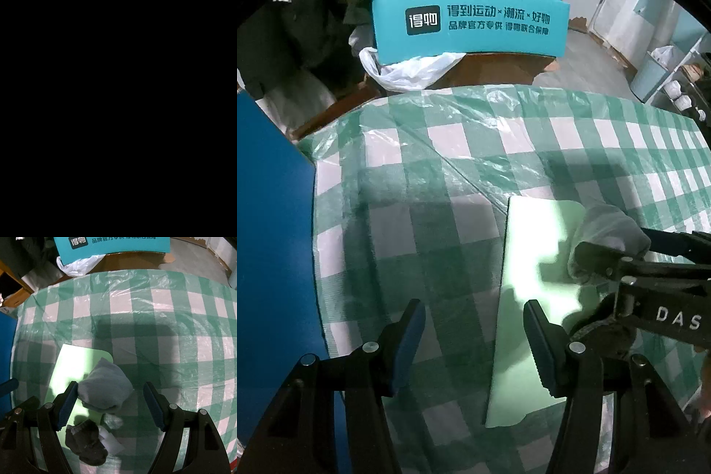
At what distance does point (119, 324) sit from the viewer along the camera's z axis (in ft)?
0.469

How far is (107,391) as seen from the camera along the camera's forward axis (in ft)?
0.327

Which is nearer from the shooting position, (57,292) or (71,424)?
(71,424)

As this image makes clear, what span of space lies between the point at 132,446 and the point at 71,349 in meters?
0.162

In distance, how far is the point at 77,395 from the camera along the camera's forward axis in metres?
0.104

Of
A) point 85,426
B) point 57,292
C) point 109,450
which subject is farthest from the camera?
point 57,292

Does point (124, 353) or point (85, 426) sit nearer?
point (85, 426)

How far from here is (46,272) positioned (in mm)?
422

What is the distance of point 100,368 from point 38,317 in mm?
150

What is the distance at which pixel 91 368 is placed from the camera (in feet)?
0.459

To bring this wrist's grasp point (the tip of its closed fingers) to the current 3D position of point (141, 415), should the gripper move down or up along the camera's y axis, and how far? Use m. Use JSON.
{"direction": "down", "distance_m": 0.042}

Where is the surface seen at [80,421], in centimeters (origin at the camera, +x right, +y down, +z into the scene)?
(-5.1, 9.3, 13.1)

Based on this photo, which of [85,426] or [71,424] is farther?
[71,424]

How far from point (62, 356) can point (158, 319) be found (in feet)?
0.460

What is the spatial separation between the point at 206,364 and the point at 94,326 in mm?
168

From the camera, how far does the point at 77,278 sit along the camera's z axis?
0.143 metres

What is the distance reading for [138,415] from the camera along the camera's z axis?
12.8 centimetres

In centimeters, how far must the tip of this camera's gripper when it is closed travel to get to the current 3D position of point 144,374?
4.2

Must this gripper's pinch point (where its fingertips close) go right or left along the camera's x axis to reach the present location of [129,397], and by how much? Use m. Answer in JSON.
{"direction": "right", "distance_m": 0.022}

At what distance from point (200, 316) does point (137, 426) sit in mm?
178

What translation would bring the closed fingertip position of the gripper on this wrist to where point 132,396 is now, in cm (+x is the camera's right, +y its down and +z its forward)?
(2.6, 1.5, 0.4)

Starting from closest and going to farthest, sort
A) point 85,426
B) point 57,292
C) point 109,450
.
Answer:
1. point 85,426
2. point 109,450
3. point 57,292

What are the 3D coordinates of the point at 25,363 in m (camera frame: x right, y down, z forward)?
(-0.156, 0.014, 0.141)

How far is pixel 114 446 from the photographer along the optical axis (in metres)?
0.116

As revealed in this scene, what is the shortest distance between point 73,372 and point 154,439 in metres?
0.148

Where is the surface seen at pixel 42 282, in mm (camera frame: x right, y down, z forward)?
(-437, -435, 444)

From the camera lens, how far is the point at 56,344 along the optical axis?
14.8 cm
